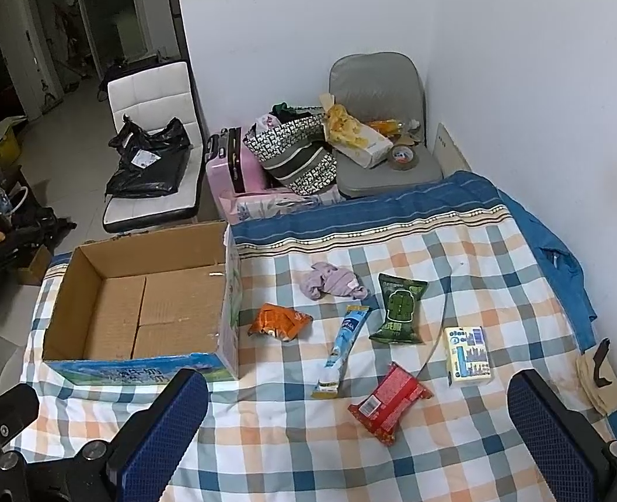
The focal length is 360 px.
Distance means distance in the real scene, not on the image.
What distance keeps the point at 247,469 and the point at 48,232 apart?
77.91 inches

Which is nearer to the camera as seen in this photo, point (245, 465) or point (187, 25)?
point (245, 465)

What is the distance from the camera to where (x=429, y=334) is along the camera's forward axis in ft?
1.79

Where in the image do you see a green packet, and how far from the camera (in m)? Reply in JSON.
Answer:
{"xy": [400, 309], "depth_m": 0.540}

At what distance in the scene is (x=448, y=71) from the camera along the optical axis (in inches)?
44.16

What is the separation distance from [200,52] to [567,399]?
1.59 m

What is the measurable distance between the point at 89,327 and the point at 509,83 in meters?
1.11

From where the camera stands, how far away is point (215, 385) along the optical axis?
0.52 m

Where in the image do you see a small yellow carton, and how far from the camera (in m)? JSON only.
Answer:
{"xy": [467, 354], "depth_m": 0.494}

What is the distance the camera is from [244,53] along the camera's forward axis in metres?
1.28

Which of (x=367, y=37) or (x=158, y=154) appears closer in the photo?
(x=367, y=37)

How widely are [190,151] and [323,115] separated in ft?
1.96

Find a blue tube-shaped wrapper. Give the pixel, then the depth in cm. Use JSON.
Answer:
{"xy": [342, 351], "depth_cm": 53.3}

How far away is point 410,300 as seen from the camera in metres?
0.55

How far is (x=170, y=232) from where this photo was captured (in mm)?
614

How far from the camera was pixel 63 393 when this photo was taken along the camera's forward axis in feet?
1.68

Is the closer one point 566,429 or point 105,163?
point 566,429

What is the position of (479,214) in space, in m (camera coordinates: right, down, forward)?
(0.346, -0.077, 0.673)

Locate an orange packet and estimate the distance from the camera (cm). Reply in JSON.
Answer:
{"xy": [281, 323], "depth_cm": 54.8}

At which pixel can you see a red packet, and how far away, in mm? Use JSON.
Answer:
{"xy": [389, 401], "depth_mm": 471}

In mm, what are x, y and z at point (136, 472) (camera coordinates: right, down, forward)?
(-45, 53, 70)

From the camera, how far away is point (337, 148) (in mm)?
1365

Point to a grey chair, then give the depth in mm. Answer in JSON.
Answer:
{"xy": [380, 87], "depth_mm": 1348}
